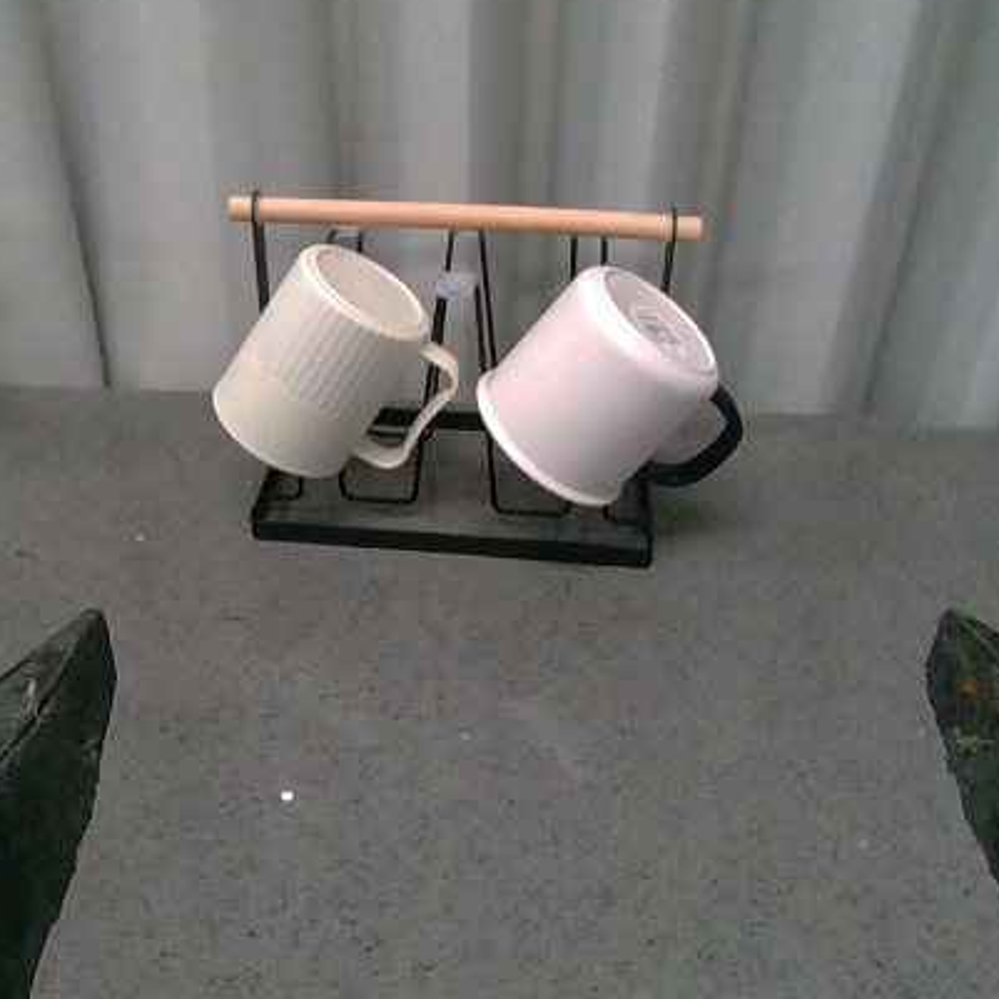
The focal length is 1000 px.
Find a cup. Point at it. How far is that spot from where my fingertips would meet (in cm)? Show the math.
Where the fingertips would meet: at (498, 636), depth ≈ 10.0 cm
Cup: at (337, 337), depth ≈ 47.2 cm
Ahead = object depth - fingertip depth = 47.2 - 10.0 = 37.2 cm
Right of the fingertips ≈ -4.7 cm
Down from the fingertips ≈ -5.8 cm
Distance = √(ahead² + right² + down²) = √(37.2² + (-4.7)² + (-5.8)²) = 37.9 cm
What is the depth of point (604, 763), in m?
0.43
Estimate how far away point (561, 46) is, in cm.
60.9
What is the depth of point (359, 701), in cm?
45.8
